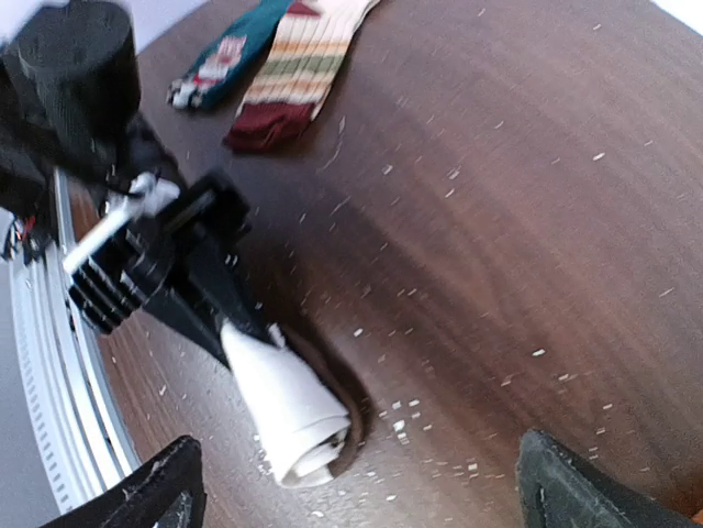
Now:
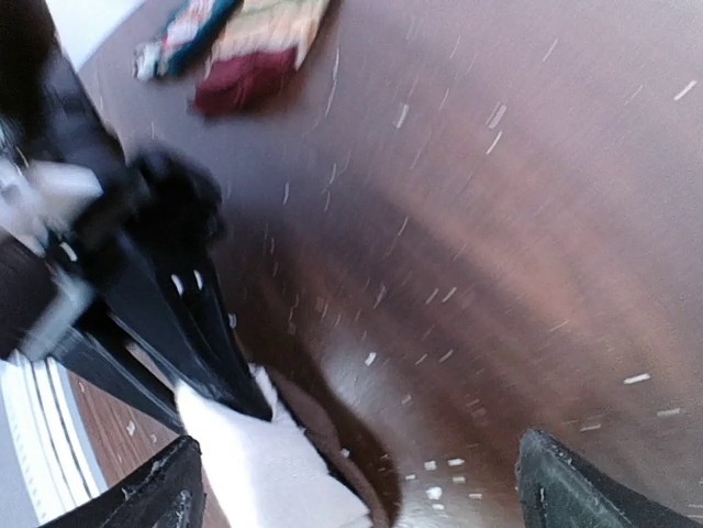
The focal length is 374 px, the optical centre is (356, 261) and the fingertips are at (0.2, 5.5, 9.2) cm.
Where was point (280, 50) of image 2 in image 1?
[300, 103]
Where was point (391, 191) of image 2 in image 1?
[377, 221]
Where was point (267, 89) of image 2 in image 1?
[289, 135]
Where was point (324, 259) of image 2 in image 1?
[329, 265]
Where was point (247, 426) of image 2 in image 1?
[267, 351]
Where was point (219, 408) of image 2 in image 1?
[249, 339]
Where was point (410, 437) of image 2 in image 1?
[383, 384]
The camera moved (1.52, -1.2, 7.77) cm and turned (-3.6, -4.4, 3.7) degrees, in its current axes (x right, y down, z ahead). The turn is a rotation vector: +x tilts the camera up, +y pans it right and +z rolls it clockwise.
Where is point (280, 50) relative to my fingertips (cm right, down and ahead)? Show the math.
Same point in image 1: (300, 103)
Lens distortion: too large to triangulate
Depth ≈ 21.0 cm
Right of the camera ≈ -4.9 cm
Down from the camera ≈ -13.5 cm
From the fingertips = (right, down, depth) - fingertips = (-4.9, -13.5, 21.0) - (0.2, 5.5, 9.2) = (-5.1, -19.0, 11.8) cm
Would closing now pinch that exact spot? no
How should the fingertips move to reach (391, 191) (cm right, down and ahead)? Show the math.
Same point in image 1: (377, 221)
Lens distortion: small
Without the rotation = (377, 221) rotated by (3.6, 4.4, -3.7) degrees = (403, 194)
Disparity in x = 403 - 391 = 12 px
Pixels from centre = 403 - 356 = 47 px
Depth = (focal length × move right - pixels from centre × move ahead) / disparity = (374 × 1.52 - 47 × 7.77) / 12 = (568.48 - 365.19) / 12 = 203.29 / 12 = 16.9 cm
Right of the camera = (x - centre x) × depth / focal length = (391 - 356) × 16.9 / 374 = 1.6 cm
Down from the camera = (y - centre y) × depth / focal length = (191 - 261) × 16.9 / 374 = -3.2 cm
From the fingertips = (right, down, depth) - fingertips = (1.6, -3.2, 16.9) - (0.2, 5.5, 9.2) = (1.4, -8.7, 7.7) cm
Would closing now pinch that exact spot? no
